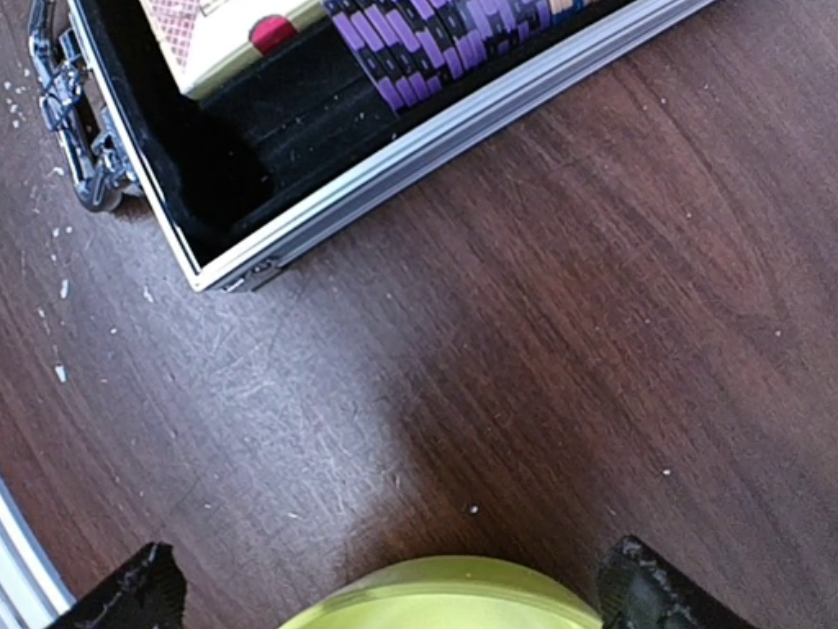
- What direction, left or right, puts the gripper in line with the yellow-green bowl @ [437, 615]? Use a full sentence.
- To center on the yellow-green bowl @ [437, 615], the arm must translate right.
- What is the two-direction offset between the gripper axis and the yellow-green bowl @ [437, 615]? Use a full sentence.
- The sideways and vertical offset from the gripper's axis to the yellow-green bowl @ [437, 615] is 0.6 inches to the right and 2.8 inches down.
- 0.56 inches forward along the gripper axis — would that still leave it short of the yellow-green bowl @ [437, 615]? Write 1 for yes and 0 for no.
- 1
